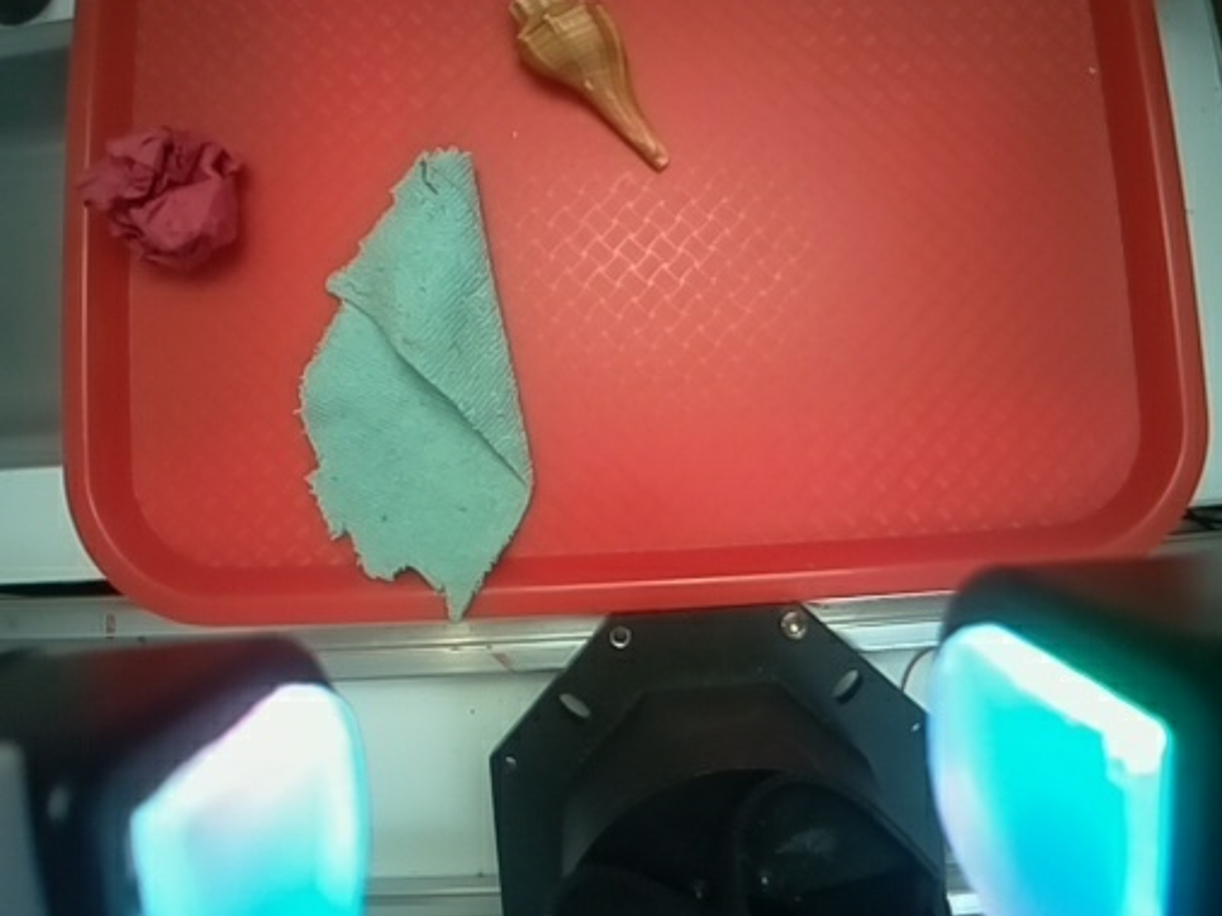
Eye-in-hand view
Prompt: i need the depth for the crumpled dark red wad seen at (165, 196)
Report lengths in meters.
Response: The crumpled dark red wad seen at (165, 196) sits about 0.256 meters away.

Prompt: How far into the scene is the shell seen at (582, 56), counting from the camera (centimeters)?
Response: It's about 26.7 centimeters away.

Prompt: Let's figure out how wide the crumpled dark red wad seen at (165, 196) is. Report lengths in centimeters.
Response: It measures about 5.0 centimeters.

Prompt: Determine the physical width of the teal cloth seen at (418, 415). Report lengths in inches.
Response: Roughly 3.1 inches.

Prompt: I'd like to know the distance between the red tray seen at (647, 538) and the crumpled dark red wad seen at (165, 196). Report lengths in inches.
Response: roughly 7.9 inches

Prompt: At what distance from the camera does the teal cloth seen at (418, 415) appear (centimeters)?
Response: The camera is 27.7 centimeters from the teal cloth seen at (418, 415).

